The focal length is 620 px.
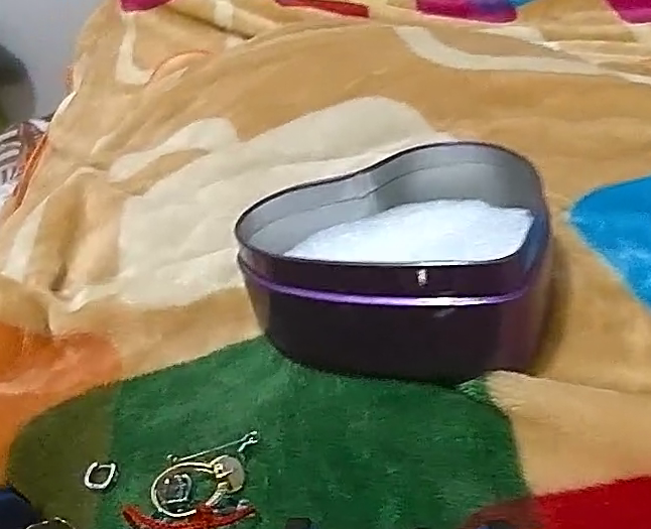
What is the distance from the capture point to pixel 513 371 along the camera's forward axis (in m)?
0.156

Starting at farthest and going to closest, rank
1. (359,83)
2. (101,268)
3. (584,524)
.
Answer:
(359,83) > (101,268) > (584,524)

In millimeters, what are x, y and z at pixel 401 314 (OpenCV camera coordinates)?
(19, 13, 155)

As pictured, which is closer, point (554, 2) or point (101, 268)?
point (101, 268)

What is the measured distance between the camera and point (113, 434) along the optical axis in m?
0.185

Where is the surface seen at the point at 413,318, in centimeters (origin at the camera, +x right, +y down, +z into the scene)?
(2.2, 1.3, 15.5)

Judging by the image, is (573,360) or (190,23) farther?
(190,23)

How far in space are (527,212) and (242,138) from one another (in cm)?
19.1

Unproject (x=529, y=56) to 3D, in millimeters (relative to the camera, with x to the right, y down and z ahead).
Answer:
(115, -126, 338)

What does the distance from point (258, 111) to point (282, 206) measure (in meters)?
0.153

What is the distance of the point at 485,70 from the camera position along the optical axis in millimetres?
327

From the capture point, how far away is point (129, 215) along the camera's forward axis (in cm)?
31.2

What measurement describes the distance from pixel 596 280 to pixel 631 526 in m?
0.092

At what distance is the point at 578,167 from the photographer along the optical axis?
240 mm

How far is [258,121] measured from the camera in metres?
0.343

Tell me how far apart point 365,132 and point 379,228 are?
11.6 cm

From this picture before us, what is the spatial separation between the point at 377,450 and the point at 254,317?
0.261 feet

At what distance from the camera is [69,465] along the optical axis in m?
0.176

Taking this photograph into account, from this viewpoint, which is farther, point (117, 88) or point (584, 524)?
point (117, 88)

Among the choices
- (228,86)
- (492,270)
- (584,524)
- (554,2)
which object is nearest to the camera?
(584,524)

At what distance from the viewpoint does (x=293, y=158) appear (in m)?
0.314

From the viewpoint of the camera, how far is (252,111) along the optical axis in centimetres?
35.1

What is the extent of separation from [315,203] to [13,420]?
0.128 meters
